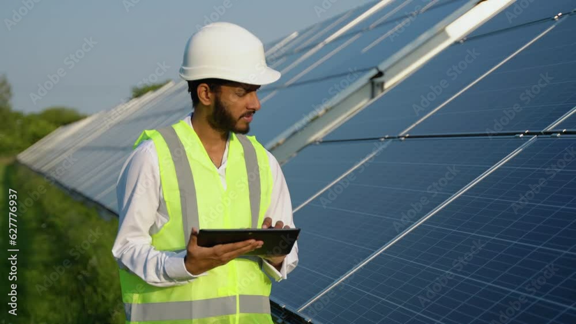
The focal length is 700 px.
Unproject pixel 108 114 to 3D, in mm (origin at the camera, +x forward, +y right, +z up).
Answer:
(26594, -6830, 1798)

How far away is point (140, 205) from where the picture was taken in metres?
3.14

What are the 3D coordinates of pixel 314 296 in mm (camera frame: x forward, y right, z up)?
(4426, 170, -854)

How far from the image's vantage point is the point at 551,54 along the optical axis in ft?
18.4

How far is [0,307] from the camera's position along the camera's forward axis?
7.50m

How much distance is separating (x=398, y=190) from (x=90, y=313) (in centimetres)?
350

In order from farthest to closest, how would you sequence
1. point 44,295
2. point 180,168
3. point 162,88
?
point 162,88, point 44,295, point 180,168

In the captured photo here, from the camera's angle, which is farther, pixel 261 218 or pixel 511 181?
pixel 511 181

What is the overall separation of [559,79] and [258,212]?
2.89 m

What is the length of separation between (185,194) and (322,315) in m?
1.37

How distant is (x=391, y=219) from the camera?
4.85m

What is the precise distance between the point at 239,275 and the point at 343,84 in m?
5.39

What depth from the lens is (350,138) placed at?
709cm

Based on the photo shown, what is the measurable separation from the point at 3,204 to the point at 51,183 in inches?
50.4

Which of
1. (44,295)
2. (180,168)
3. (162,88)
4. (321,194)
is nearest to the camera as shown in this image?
(180,168)

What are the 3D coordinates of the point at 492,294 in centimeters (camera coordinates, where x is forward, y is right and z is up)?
(344, 100, -65)

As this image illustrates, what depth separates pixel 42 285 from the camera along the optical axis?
811cm

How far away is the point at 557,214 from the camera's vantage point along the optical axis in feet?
12.1

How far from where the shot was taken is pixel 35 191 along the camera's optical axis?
17344 mm

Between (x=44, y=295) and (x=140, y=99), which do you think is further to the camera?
(x=140, y=99)

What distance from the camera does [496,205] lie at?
13.6 feet

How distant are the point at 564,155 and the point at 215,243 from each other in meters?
2.36

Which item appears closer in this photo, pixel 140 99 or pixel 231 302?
pixel 231 302
